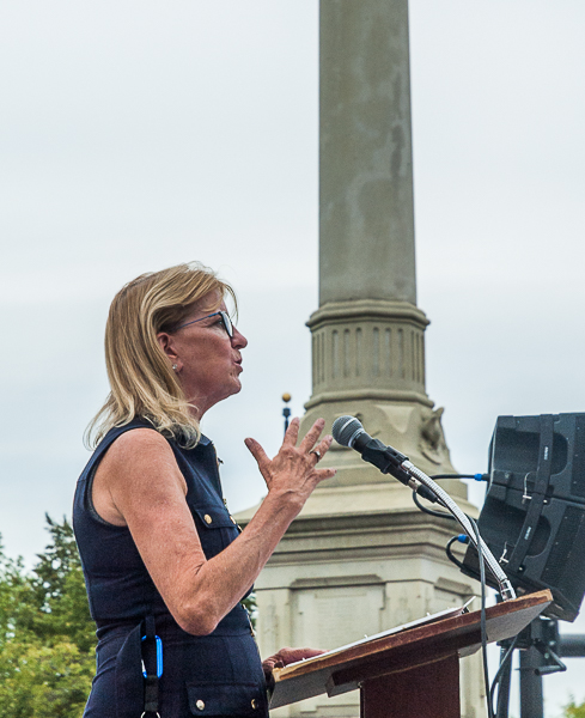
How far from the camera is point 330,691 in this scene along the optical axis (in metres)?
5.90

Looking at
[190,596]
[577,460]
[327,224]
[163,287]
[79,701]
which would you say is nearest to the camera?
[190,596]

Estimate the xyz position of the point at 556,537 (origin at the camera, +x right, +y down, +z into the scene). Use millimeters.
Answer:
(903, 611, 8232)

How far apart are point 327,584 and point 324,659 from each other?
1246cm

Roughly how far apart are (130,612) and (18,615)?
38038 millimetres

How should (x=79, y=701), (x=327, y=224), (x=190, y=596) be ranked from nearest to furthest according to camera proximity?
(x=190, y=596)
(x=327, y=224)
(x=79, y=701)

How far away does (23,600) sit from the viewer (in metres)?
45.8

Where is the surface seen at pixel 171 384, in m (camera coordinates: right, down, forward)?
(-0.28, 0.06, 5.51)

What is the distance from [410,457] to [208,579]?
42.6 feet

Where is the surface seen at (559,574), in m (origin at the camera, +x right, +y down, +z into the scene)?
(0.92, 0.74, 8.30)

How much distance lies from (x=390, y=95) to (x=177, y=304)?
14.1 meters

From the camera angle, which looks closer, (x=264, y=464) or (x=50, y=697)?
(x=264, y=464)

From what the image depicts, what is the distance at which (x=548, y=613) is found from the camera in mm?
8552

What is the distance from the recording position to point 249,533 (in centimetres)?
492

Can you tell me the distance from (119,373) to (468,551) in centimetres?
286

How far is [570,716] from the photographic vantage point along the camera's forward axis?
131 feet

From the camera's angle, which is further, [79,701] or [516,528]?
[79,701]

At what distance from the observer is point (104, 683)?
5100mm

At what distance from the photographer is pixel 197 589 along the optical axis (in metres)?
4.76

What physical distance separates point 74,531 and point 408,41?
1501 cm

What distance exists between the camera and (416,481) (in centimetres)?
633

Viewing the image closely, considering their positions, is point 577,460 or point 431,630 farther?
point 577,460

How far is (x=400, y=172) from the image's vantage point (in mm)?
19320
